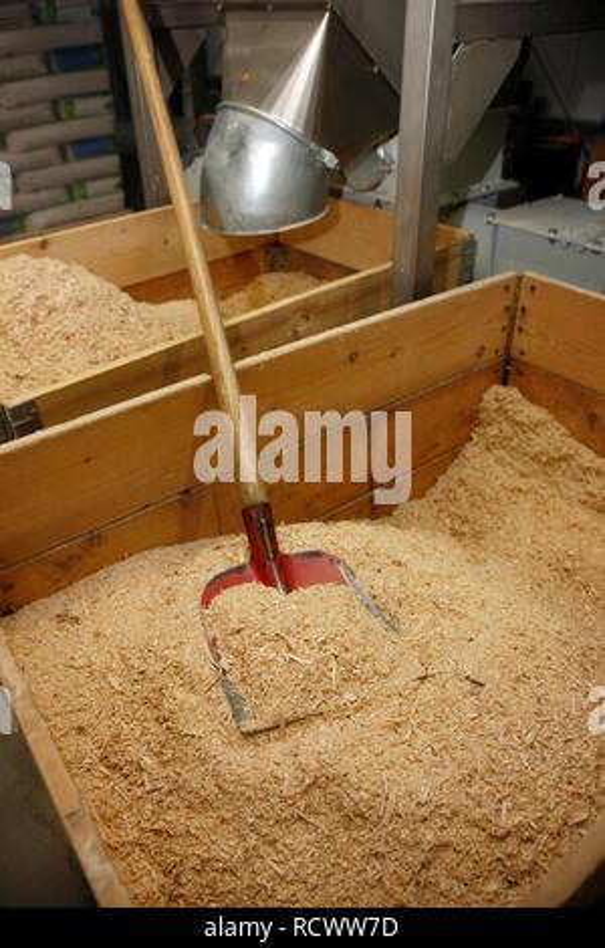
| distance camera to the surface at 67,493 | 1.93 m. |
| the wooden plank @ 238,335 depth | 2.35 m. |
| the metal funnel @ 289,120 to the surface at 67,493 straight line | 1.11 m. |
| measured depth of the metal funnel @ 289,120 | 2.39 m. |
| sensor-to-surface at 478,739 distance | 1.65 m. |
